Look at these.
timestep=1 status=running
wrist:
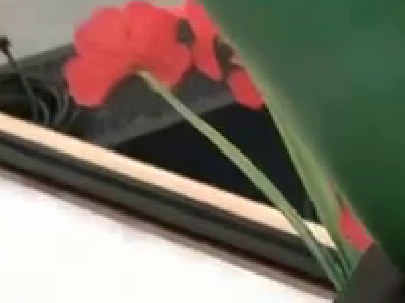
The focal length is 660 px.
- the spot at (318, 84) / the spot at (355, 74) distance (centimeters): 0.5
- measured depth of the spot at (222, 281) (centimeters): 44.1
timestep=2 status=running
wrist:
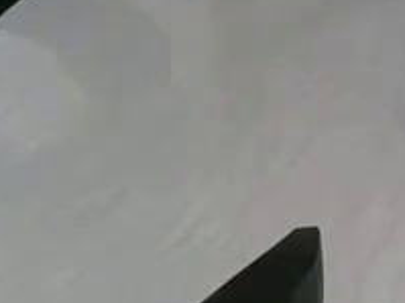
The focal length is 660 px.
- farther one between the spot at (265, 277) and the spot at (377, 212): spot at (377, 212)
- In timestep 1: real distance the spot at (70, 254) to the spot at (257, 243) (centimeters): 12.6
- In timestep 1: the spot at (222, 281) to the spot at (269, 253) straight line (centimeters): 3.5
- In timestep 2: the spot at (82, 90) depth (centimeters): 33.7
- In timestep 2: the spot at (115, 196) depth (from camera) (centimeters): 29.6
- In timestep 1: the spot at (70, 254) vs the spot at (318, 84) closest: spot at (318, 84)
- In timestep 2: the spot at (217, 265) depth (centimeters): 27.1
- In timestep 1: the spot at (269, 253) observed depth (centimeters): 44.3
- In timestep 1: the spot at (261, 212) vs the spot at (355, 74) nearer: spot at (355, 74)
